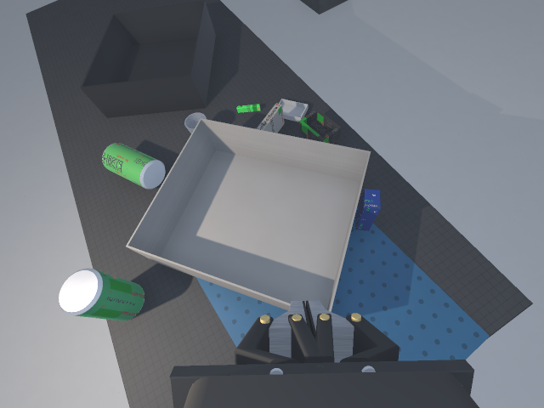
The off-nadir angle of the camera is 27 degrees.
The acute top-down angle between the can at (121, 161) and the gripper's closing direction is 30 degrees.
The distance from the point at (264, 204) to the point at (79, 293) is 330 millimeters.
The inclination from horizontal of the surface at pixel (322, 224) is 0 degrees.
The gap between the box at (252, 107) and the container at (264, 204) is 117 millimeters.
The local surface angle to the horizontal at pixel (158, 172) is 90 degrees.
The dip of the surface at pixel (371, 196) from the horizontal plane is 0 degrees.
